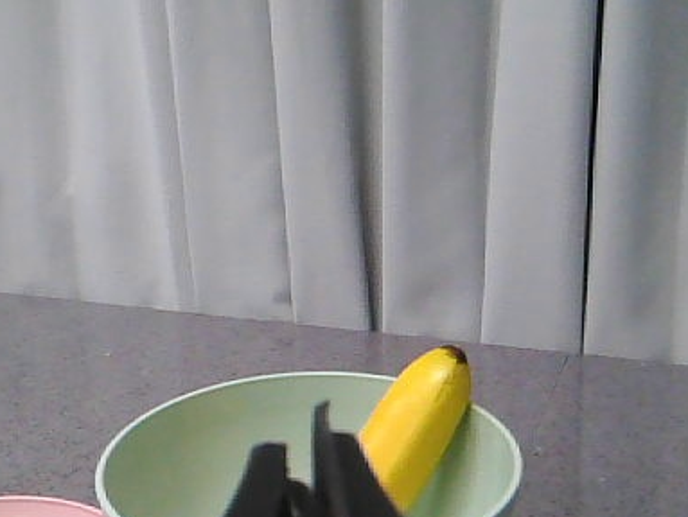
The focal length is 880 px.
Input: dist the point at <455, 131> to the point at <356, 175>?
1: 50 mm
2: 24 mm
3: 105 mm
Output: 3
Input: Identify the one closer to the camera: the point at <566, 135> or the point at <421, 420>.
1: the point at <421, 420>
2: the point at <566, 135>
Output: 1
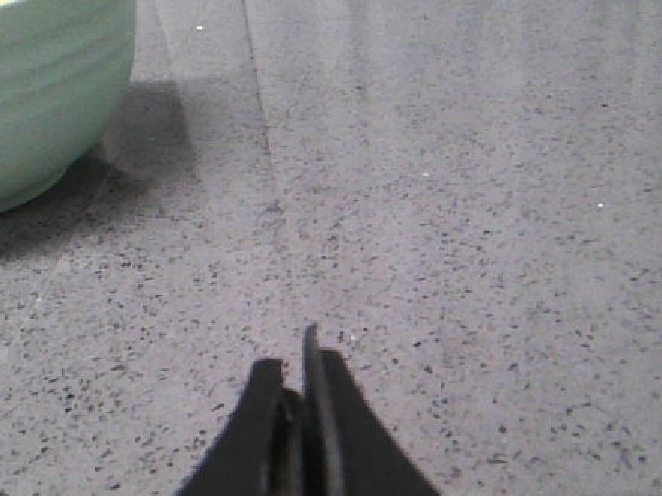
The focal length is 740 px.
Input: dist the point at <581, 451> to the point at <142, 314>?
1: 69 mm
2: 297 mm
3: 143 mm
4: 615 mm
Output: 3
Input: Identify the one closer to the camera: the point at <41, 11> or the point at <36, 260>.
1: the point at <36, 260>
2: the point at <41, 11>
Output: 2
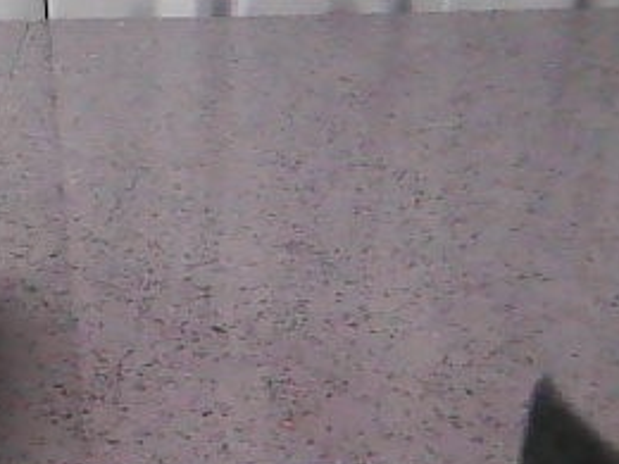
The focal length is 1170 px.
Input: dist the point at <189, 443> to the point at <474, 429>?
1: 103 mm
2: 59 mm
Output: 1
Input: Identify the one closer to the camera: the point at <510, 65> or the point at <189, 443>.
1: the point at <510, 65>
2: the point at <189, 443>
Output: 2
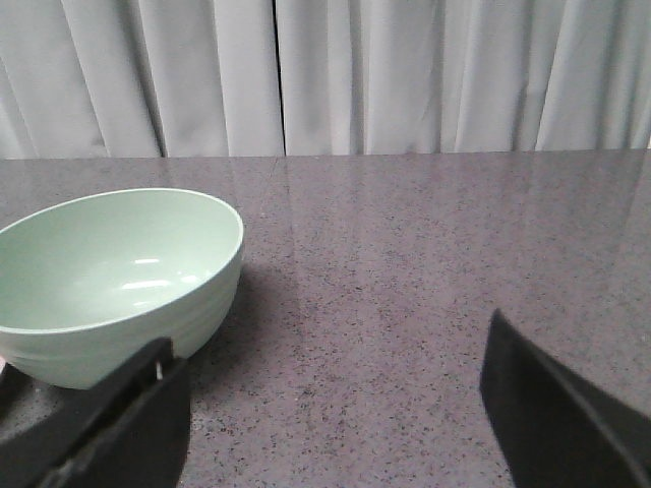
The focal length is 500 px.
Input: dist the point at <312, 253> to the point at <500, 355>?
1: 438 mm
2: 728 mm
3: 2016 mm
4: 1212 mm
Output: 1
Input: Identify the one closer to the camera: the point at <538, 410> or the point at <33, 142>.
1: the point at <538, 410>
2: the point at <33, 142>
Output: 1
